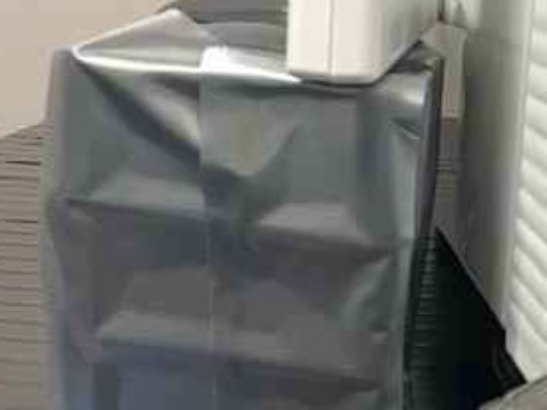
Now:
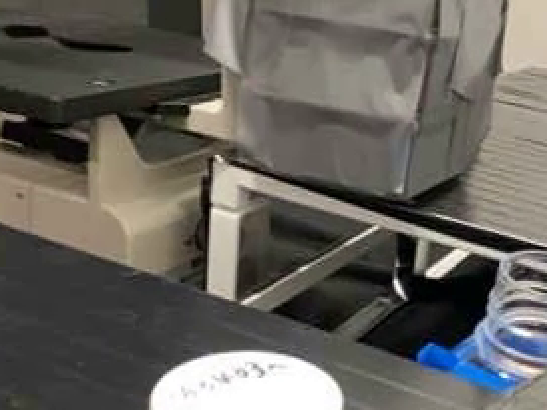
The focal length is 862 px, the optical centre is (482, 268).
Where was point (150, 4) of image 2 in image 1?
out of view
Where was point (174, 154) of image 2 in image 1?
out of view
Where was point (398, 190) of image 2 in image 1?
out of view
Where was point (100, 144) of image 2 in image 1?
out of view
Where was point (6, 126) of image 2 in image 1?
out of view
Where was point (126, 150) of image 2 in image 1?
out of view
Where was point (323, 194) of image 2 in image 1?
out of view
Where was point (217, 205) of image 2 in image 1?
out of view
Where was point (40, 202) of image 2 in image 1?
out of view
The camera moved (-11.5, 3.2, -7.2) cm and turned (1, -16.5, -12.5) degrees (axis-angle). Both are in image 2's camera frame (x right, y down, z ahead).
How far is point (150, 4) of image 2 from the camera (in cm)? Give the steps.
Match in image 1: out of view, so can't triangulate
Depth by eye: about 129.0 cm
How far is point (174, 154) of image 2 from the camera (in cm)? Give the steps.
Match in image 1: out of view, so can't triangulate
Depth by eye: about 45.0 cm
